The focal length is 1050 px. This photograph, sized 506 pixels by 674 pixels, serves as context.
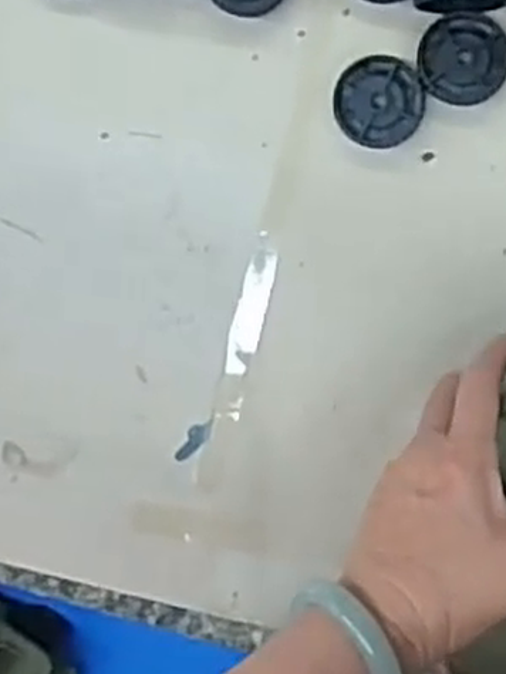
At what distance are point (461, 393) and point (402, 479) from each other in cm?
4.8

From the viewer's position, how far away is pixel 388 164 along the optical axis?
1.689 feet

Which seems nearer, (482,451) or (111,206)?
(482,451)

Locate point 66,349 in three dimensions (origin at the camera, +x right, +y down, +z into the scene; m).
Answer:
(-0.096, 0.006, 0.564)

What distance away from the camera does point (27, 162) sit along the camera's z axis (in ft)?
1.847

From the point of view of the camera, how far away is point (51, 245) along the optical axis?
56.3 centimetres

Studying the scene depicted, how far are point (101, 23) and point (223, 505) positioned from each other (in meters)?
0.254

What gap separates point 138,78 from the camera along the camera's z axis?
544mm

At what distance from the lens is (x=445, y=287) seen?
517 millimetres

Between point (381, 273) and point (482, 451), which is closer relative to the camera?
point (482, 451)

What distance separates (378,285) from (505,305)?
6.4cm

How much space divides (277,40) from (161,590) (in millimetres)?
288

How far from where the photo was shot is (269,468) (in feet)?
1.783

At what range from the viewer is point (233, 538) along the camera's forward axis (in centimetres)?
54.9

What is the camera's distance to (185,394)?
0.552m

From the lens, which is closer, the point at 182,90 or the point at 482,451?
the point at 482,451

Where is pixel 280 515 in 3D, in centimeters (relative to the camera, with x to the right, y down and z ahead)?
(1.5, 9.0, 54.2)

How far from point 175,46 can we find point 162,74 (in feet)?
0.052

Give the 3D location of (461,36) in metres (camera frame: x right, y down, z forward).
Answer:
(0.101, -0.147, 0.499)

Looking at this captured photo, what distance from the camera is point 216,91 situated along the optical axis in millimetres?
535

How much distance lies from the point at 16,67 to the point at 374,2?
18.7 centimetres
